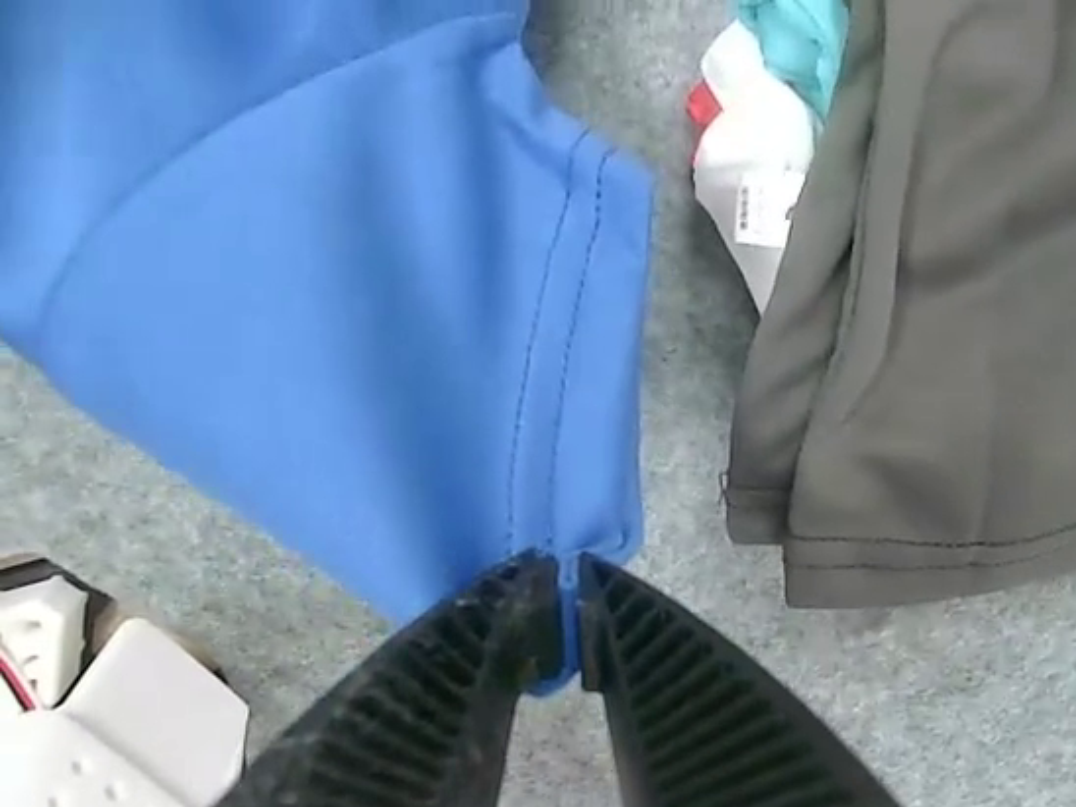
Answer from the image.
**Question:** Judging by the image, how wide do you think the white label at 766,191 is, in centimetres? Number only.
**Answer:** 1.2

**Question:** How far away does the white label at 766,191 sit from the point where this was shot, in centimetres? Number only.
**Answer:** 18.1

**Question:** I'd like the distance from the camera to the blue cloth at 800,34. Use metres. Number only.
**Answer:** 0.171

